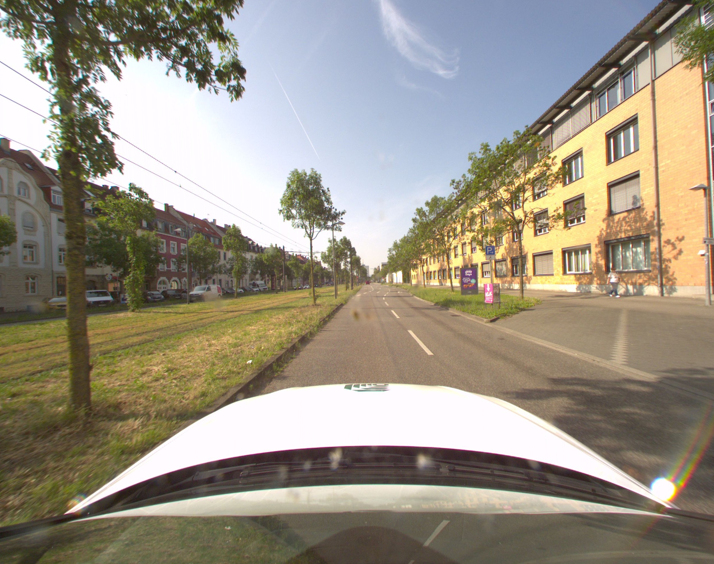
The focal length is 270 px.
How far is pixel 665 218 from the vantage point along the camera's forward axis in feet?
44.3

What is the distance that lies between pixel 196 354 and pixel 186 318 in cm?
919

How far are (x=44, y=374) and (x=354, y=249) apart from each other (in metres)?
37.8

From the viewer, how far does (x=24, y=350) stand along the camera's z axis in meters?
7.63

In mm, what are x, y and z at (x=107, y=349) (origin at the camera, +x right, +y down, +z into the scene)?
(-6495, 1736, 7231)

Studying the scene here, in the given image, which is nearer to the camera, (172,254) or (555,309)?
(555,309)

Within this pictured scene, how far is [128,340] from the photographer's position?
8558 mm

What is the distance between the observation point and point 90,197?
318 centimetres

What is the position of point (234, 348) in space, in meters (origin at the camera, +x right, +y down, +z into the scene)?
(-2.81, 1.50, 6.32)

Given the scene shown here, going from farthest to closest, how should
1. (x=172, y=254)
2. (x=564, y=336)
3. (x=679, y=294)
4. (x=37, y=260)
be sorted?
(x=172, y=254)
(x=37, y=260)
(x=679, y=294)
(x=564, y=336)

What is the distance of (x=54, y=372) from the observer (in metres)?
5.21

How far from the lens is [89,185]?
3.14m

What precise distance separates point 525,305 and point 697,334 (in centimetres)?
689

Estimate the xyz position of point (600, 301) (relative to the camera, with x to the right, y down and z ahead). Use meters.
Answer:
(11.86, 0.96, 13.01)

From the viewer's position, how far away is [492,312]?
10.7m

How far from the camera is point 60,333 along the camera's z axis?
34.1 ft

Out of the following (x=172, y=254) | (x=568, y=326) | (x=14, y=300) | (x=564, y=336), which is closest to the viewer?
(x=564, y=336)

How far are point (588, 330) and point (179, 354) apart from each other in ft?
34.3

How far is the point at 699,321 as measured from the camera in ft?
24.6

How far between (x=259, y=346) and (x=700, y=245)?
62.2 ft

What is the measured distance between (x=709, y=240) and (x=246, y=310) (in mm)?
23087

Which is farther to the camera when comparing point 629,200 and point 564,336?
point 629,200

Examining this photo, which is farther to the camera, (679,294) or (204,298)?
(204,298)
